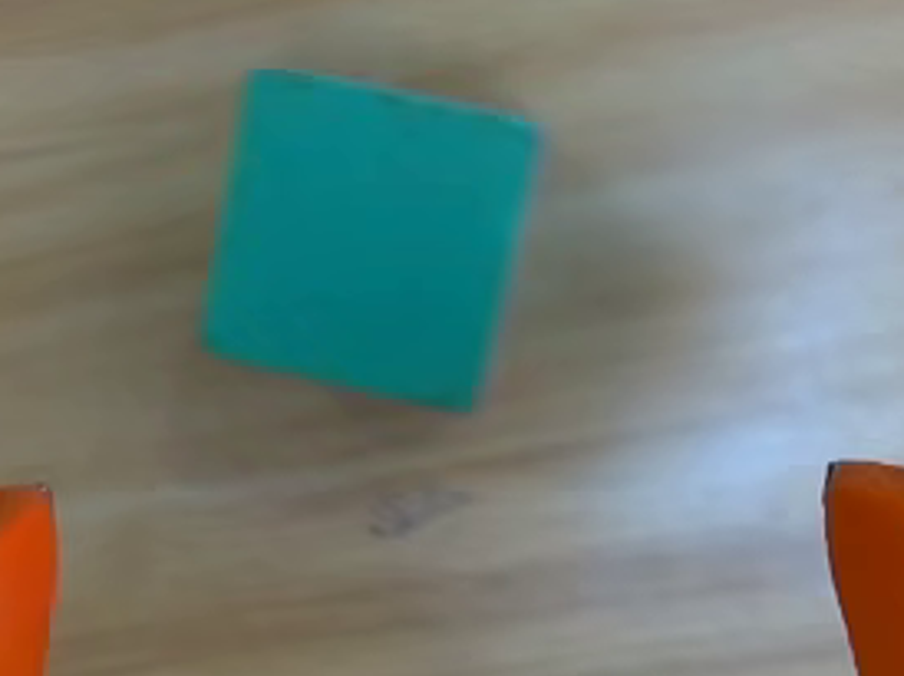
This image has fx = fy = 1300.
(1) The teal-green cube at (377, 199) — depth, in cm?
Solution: It's about 17.4 centimetres away.
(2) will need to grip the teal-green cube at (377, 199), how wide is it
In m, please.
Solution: I'd say 0.040 metres.
